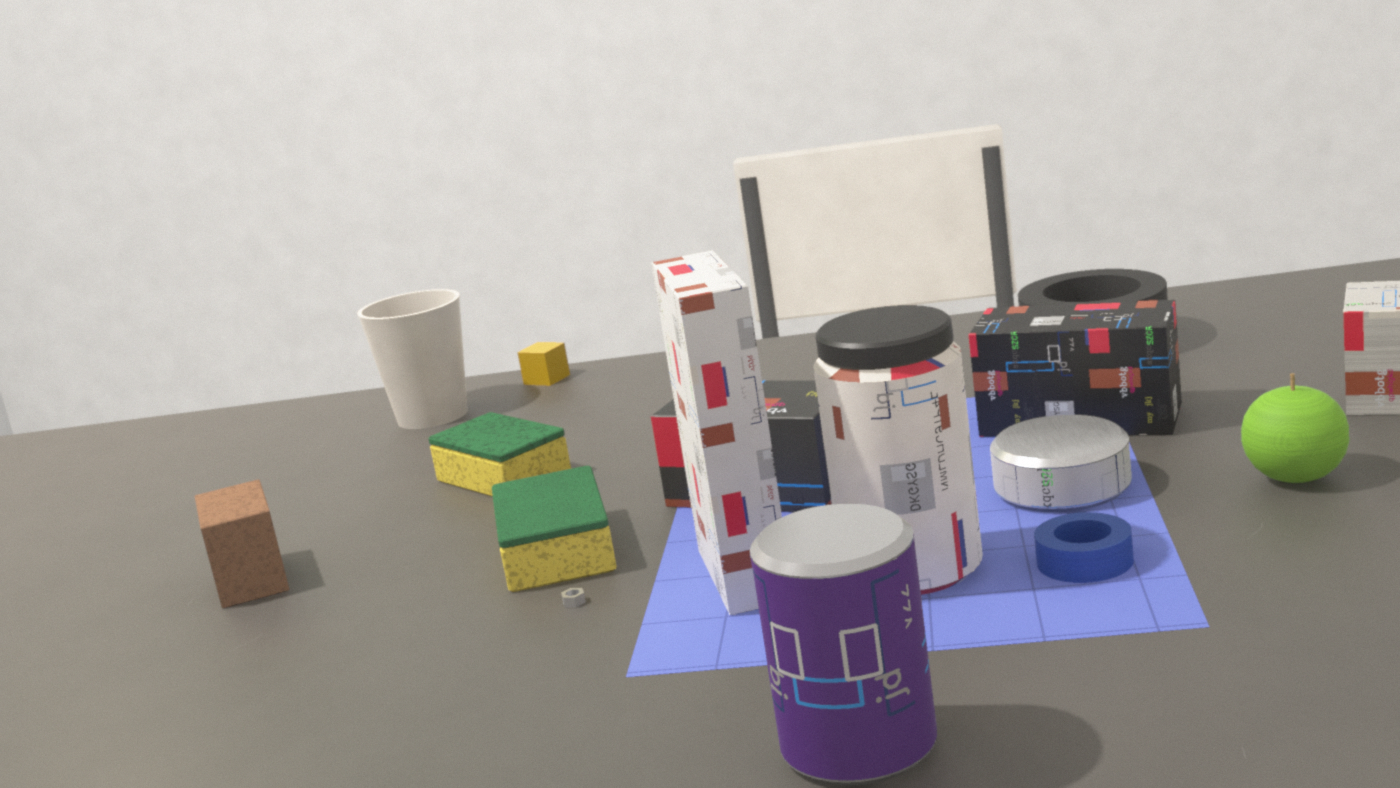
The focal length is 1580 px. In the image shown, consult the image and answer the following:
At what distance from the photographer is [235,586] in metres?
1.02

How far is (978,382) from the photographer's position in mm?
1095

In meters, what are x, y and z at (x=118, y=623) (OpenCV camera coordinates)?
(-0.376, 0.149, 1.026)

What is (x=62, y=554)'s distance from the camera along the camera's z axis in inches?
45.96

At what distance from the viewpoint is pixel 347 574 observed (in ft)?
3.43

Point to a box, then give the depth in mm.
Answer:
[241,543], 1016 mm

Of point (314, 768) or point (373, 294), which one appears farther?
point (373, 294)

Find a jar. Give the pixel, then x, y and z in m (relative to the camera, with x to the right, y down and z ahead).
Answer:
(902, 430), at (0.109, 0.020, 0.853)

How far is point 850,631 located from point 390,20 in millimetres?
3202

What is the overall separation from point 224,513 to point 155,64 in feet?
9.89

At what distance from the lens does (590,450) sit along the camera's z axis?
1210 mm

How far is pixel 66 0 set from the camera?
3.72 metres

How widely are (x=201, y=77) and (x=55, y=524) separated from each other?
273.0cm

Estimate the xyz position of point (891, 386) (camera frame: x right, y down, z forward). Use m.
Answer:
(0.102, -0.004, 0.845)

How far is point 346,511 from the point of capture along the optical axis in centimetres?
116.3

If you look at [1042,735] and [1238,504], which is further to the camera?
[1238,504]

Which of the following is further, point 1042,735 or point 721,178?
point 721,178

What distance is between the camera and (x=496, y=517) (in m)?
1.00

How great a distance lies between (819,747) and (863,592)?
0.261 ft
